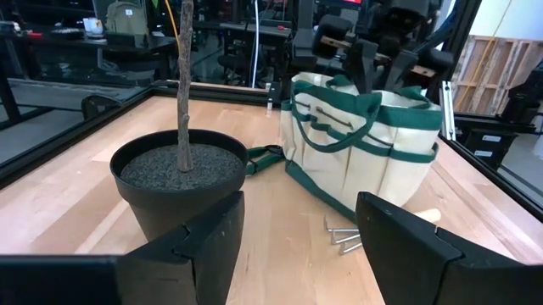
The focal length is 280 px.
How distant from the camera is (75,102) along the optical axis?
9.590ft

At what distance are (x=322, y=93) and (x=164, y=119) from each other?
1.369ft

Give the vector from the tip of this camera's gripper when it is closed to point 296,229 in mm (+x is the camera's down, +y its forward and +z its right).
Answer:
(70, 222, 17)

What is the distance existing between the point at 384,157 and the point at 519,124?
72.1 centimetres

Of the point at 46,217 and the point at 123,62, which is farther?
the point at 123,62

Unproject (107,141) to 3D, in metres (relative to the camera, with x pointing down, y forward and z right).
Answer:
(-0.025, 0.485, -0.296)

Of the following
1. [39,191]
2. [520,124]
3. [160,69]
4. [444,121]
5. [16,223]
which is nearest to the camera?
[16,223]

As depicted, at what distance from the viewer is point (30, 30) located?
6.336 ft

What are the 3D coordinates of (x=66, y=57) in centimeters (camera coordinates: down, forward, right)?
(-111.7, 309.3, -236.1)

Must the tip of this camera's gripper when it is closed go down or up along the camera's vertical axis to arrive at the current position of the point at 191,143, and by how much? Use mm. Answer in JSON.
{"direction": "up", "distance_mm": 32}

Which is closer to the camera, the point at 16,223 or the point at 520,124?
the point at 16,223

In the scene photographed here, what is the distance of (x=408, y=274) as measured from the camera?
2.84 inches

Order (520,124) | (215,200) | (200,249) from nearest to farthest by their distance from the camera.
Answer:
(200,249) < (215,200) < (520,124)

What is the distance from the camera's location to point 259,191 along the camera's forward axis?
0.40 meters

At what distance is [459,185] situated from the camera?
1.519 ft

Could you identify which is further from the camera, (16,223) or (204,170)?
(16,223)

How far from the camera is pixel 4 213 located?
12.01 inches

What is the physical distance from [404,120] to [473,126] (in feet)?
2.12

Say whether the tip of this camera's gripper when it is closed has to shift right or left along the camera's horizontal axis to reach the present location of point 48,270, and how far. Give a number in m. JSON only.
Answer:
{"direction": "left", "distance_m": 0.040}

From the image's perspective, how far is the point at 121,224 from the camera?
310 millimetres

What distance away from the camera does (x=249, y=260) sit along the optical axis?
283 millimetres

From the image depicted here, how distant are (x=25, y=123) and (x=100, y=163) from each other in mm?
2730

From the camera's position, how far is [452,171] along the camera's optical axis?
50.5 cm

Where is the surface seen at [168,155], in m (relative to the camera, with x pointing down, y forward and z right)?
(0.000, 0.287, -0.110)

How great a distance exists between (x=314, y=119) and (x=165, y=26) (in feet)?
9.95

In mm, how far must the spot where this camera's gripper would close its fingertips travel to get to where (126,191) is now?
169

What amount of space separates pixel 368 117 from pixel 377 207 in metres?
0.18
